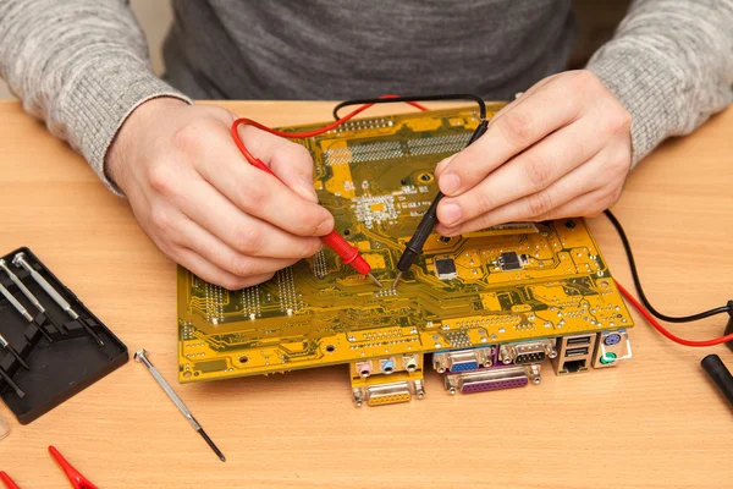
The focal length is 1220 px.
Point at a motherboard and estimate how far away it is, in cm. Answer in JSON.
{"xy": [434, 302], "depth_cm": 66.7}
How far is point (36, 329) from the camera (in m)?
0.674
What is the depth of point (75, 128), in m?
0.759
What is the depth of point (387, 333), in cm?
65.2
